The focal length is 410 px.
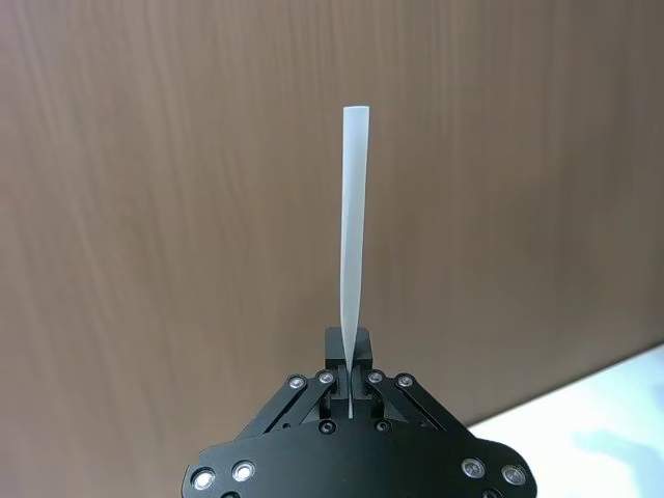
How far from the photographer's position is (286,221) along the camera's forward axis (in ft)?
1.151

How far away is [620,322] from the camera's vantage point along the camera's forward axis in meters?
0.569

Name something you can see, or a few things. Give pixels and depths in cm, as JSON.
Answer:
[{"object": "straw", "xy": [355, 208], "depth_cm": 14.7}]

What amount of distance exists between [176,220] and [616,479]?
506 millimetres

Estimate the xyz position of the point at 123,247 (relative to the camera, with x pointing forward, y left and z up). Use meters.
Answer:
(0.307, 0.156, 0.003)

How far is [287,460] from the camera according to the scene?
106mm

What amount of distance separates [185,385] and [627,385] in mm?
576

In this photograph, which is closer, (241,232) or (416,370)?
(241,232)

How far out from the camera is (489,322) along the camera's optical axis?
472 millimetres

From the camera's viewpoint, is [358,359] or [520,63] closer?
[358,359]

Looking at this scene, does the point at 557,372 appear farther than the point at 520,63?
Yes

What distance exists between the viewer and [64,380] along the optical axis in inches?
12.35

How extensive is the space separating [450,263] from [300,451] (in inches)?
13.70

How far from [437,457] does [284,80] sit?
11.43 inches

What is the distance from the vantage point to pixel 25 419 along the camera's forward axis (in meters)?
0.310

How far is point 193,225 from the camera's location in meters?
0.322

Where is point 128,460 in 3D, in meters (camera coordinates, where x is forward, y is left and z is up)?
(0.350, 0.176, -0.181)

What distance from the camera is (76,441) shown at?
32.9cm
